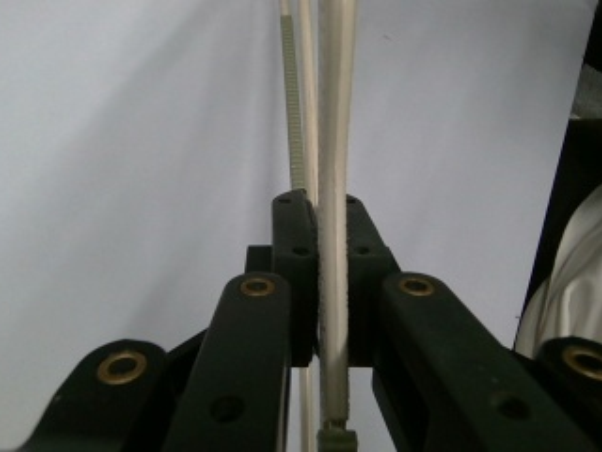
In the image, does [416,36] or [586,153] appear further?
[586,153]

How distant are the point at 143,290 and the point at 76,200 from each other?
0.048m

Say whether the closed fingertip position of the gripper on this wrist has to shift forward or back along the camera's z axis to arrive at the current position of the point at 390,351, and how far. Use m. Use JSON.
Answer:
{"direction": "back", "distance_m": 0.037}

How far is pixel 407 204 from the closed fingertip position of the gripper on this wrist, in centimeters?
10.1

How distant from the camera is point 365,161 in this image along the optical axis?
205 millimetres

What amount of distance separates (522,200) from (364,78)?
107 mm

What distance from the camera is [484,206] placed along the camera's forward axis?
212mm

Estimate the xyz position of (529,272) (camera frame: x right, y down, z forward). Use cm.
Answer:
(11.2, 2.3, 20.3)

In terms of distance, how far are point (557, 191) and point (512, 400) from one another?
0.283 metres

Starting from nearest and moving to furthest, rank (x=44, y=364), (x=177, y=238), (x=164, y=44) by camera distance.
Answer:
1. (x=44, y=364)
2. (x=177, y=238)
3. (x=164, y=44)

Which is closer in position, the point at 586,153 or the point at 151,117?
the point at 151,117

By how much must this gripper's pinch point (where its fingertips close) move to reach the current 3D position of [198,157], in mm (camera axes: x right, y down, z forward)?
(-53, -39, 71)

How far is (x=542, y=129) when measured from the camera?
0.796 ft

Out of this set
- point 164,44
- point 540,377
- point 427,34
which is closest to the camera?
point 540,377

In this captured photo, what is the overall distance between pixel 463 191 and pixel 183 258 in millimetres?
143

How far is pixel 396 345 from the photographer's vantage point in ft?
0.233

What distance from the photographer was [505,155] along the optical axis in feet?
0.748

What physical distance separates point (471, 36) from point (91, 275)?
0.255 metres

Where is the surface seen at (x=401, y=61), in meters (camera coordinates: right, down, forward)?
(0.058, -0.095, 0.236)

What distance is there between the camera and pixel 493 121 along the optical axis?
23.6 cm

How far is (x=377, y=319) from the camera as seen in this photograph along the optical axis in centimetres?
8.0

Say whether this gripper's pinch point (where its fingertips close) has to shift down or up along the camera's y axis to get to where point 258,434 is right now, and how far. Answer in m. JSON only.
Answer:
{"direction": "down", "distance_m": 0.017}

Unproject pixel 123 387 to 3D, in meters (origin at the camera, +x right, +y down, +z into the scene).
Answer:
(-0.025, 0.023, 0.056)

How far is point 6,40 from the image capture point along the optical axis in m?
0.183

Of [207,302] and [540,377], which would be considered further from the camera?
[207,302]

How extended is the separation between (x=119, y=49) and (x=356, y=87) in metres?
0.122

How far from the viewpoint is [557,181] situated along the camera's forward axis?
11.37 inches
